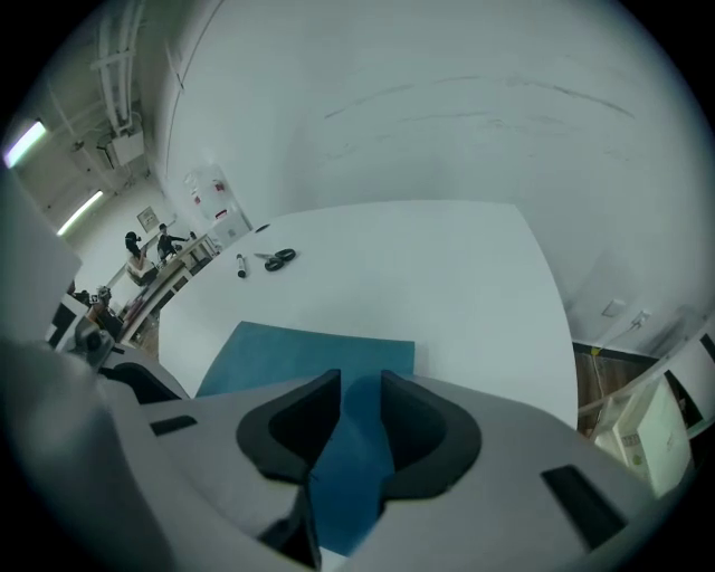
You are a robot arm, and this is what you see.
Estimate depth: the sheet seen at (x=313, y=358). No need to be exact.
about 135 millimeters
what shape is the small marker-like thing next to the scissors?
a short cylinder
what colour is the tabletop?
the tabletop is white.
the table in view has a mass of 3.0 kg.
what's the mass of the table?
3.0 kg
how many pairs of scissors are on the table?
just one
